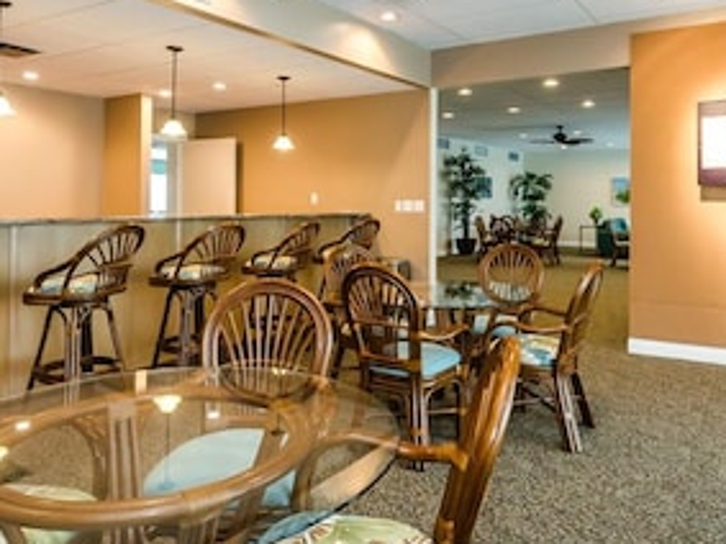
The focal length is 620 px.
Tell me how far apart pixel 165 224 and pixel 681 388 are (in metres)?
3.81

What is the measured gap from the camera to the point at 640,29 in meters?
4.73

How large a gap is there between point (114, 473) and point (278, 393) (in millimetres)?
600

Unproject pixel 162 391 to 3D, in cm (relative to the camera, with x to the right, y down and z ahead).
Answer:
(-68, 39, 227)

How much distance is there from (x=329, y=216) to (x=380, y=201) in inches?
30.7

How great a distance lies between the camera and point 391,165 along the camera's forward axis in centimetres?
656

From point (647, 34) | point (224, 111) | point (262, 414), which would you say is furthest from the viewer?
point (224, 111)

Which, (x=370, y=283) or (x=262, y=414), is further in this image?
(x=370, y=283)

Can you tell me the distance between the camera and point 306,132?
7283mm

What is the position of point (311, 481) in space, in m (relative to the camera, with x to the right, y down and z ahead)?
(-0.11, 0.48, 1.56)

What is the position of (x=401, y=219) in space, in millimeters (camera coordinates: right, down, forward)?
(441, -594, 6548)

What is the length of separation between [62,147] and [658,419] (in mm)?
6699

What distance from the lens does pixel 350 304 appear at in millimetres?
3172

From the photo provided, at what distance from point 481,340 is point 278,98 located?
15.4 ft

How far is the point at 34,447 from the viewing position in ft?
5.92

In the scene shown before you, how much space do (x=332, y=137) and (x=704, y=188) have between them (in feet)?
13.1

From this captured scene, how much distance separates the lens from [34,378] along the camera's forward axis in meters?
3.72

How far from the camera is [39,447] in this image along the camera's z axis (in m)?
1.80

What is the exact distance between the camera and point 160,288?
456 cm

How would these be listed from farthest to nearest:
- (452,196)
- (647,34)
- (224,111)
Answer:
(452,196) → (224,111) → (647,34)

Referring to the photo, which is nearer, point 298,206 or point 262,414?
point 262,414

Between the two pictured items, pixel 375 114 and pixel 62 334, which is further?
pixel 375 114

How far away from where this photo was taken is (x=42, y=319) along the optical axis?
4.01 m
